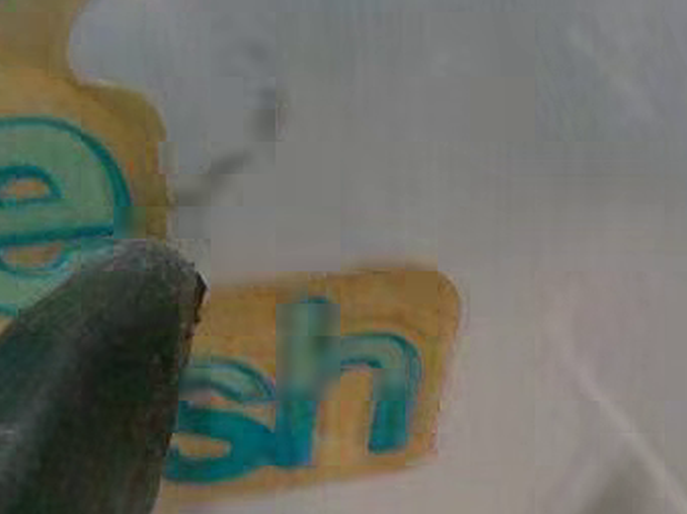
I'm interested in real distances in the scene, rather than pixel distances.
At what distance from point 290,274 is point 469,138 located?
3.4 centimetres

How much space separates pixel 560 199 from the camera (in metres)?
0.129

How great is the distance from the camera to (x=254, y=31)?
0.370 feet

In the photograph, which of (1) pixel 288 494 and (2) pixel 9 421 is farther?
(1) pixel 288 494

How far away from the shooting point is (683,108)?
0.122 m

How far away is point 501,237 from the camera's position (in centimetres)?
13.0

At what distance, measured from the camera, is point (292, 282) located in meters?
0.126

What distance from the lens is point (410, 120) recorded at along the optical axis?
0.116 meters

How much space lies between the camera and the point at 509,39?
0.368 feet

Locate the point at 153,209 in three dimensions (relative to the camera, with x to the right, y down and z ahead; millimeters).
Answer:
(-27, -7, 117)

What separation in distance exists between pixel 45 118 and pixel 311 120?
3.4 cm

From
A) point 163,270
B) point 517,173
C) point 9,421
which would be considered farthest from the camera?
point 517,173

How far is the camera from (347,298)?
13.0 centimetres

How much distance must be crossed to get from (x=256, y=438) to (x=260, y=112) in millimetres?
57

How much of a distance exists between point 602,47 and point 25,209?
8.3cm

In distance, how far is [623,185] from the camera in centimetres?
12.9

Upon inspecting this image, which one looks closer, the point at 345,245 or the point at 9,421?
the point at 9,421

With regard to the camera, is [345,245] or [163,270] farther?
[345,245]

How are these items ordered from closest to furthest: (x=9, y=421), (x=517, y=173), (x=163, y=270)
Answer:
(x=9, y=421) → (x=163, y=270) → (x=517, y=173)

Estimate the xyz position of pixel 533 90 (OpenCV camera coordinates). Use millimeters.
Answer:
(28, -25, 117)

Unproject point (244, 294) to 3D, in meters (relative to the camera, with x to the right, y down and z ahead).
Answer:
(-0.015, 0.006, 0.125)

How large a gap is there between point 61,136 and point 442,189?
54mm

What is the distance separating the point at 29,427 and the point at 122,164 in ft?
0.171
